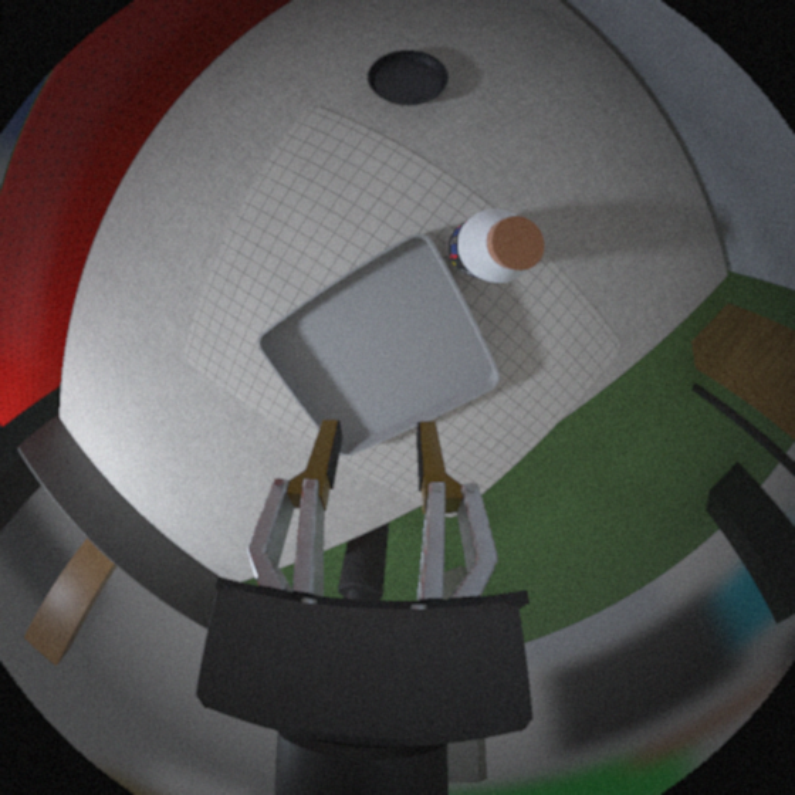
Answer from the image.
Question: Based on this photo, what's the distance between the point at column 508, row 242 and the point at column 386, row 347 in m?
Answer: 0.171

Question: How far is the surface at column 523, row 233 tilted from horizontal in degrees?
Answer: 0

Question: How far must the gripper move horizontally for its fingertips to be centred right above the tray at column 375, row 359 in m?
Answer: 0.014

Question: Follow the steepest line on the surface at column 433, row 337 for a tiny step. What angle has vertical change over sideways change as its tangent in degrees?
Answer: 0

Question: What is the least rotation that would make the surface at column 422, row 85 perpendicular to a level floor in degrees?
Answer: 90

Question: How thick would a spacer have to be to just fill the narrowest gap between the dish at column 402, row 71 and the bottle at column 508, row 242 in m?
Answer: 0.125

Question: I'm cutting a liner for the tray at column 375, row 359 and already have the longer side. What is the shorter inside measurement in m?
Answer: 0.156

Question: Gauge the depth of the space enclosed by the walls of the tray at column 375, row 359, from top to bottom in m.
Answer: 0.021

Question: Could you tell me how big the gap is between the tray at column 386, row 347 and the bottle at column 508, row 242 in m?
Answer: 0.006

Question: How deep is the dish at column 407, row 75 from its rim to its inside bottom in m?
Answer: 0.011

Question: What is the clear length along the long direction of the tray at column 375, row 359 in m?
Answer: 0.186

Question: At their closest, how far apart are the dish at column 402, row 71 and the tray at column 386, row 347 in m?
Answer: 0.131

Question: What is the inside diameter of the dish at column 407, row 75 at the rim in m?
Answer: 0.070

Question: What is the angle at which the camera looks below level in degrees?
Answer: 63

